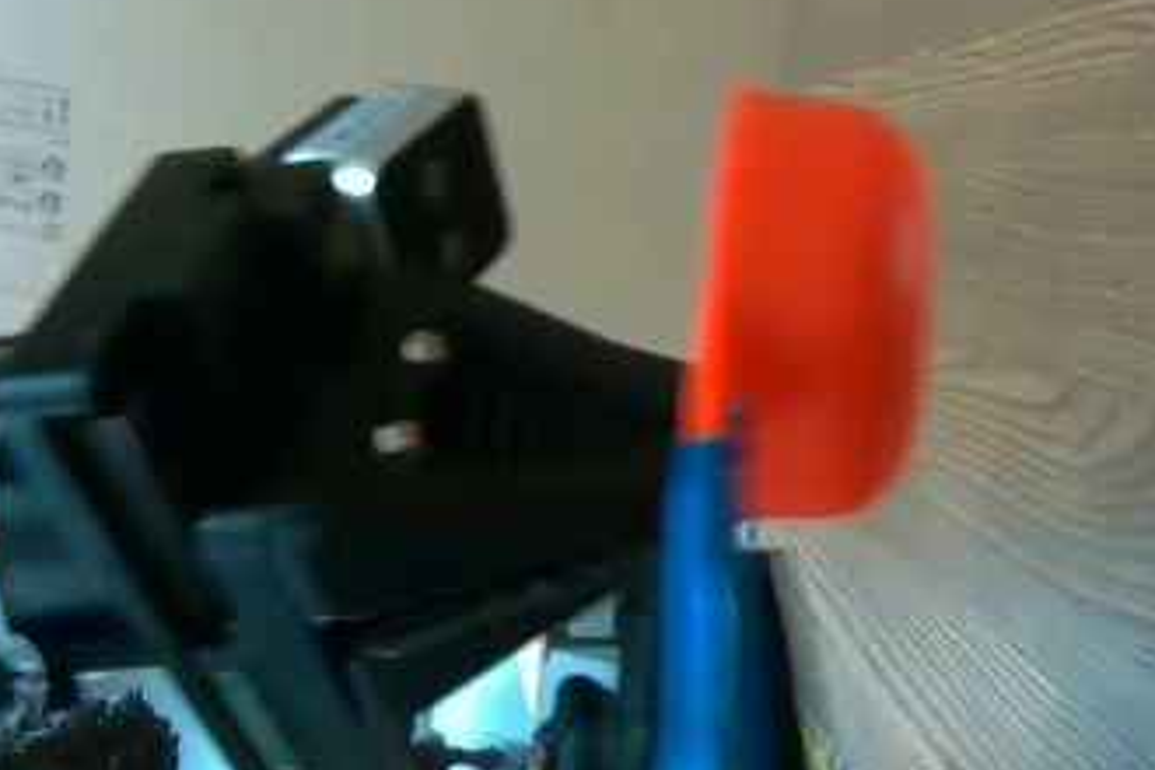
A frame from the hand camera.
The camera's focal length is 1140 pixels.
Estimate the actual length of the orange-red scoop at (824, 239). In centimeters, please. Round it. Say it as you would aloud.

Six centimetres.

